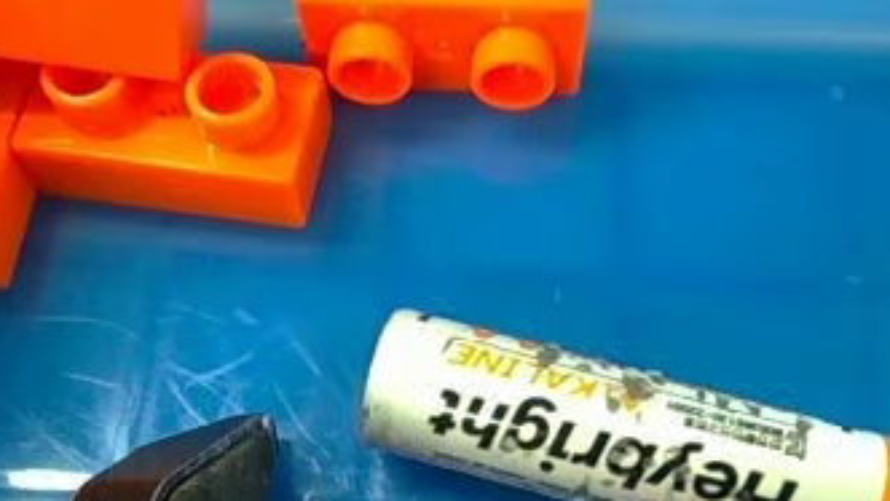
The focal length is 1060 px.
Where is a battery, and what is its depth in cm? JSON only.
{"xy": [537, 416], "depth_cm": 9.6}
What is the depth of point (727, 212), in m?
0.119
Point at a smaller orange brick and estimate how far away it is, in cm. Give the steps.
Pixel: (226, 143)
Opposite edges: (26, 109), (323, 148)
Apparent span = sqrt((323 - 26)^2 + (148 - 109)^2) = 300 px
Actual span: about 3.2 cm
Distance = focal length * actual span / apparent span = 1060 * 3.2 / 300 = 11.3 cm
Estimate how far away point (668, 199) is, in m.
0.120
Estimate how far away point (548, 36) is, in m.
0.116
